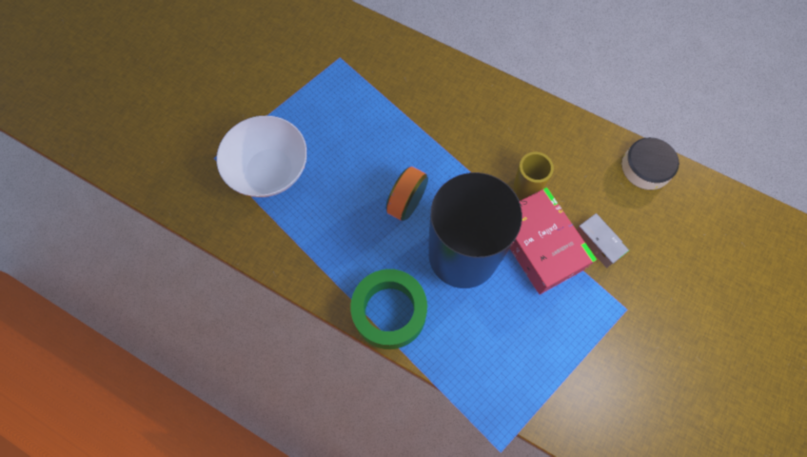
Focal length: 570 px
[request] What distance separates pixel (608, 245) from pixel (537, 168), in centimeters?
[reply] About 16.8 centimeters
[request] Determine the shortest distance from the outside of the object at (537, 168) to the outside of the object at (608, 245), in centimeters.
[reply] About 8.4 centimeters
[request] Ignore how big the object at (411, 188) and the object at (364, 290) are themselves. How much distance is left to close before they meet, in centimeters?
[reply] About 8.4 centimeters
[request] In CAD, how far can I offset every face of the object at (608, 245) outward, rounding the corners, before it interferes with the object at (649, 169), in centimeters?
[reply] About 10.0 centimeters
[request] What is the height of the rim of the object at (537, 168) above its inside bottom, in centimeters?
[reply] About 6.5 centimeters
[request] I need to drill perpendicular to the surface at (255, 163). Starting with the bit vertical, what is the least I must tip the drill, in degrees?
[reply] About 1 deg
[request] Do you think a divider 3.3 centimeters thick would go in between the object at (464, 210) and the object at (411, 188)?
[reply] Yes
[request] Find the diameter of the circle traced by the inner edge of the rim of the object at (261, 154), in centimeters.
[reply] About 14.2 centimeters
